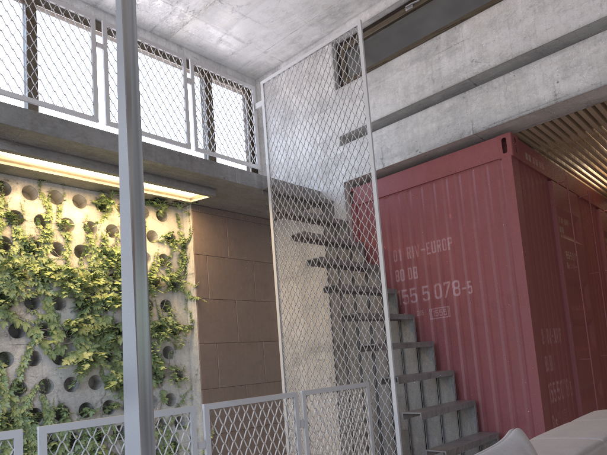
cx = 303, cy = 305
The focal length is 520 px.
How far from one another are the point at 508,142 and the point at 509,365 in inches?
81.3

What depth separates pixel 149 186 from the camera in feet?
17.2

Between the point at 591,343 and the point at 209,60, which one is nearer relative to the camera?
the point at 591,343

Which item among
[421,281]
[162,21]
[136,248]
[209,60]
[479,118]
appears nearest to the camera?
[136,248]

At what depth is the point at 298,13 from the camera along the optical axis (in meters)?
5.87

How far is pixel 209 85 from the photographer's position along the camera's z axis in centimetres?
654

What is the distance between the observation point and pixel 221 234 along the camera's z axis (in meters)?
6.13

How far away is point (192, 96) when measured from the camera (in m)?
5.03

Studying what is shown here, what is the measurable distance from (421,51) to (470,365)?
10.7 ft

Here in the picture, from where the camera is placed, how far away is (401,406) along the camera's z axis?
17.9 ft

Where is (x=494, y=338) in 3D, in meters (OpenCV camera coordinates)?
(1.80, 0.31, 4.89)

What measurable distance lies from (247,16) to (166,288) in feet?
10.5

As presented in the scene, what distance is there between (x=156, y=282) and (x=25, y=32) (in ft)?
8.77

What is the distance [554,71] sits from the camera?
14.7ft

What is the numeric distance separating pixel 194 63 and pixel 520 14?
307 centimetres

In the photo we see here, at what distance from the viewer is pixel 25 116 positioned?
12.7ft

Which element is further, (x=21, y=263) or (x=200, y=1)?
(x=200, y=1)

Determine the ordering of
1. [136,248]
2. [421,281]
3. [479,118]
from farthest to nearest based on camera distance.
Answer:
[421,281] → [479,118] → [136,248]

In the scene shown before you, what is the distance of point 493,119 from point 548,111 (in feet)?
1.53

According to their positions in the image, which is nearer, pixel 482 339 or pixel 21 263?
pixel 21 263

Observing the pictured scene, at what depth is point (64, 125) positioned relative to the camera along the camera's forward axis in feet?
13.4

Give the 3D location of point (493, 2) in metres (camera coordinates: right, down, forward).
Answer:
(1.80, -2.88, 4.93)

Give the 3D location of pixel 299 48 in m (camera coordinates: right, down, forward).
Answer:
(-0.06, -3.23, 6.53)
